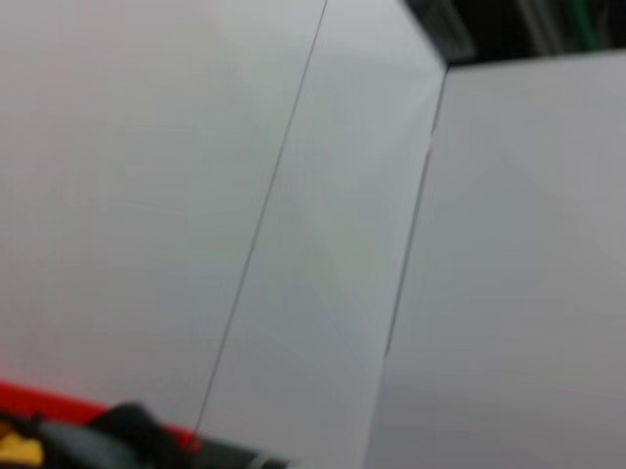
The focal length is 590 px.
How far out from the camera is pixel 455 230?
1031 millimetres

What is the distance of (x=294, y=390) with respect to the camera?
0.795 m

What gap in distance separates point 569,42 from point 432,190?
191.8cm

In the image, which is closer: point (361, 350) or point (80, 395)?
point (80, 395)

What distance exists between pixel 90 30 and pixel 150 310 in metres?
0.277

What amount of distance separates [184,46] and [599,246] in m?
0.674

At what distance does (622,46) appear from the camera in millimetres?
2823

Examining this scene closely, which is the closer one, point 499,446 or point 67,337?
point 67,337

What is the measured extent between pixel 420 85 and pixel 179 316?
67.7cm

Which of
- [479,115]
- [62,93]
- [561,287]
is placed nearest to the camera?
[62,93]

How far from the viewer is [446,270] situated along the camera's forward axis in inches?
39.63

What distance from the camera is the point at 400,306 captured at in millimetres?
1014

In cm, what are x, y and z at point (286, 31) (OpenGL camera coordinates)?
(-2.7, 27.4, -79.3)

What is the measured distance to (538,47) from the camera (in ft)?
8.891

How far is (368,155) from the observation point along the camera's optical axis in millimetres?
949

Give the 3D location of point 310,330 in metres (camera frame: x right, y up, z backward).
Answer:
(0.005, -0.129, -0.824)

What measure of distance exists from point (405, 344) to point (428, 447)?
6.39 inches

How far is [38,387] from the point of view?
51.9 centimetres

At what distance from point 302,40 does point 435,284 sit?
1.488 ft

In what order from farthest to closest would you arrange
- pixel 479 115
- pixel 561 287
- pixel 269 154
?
pixel 479 115, pixel 561 287, pixel 269 154

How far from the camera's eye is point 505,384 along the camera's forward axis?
89.0 centimetres

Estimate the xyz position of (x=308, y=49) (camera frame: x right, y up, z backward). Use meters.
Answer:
(0.003, 0.263, -0.831)

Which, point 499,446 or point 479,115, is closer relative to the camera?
point 499,446
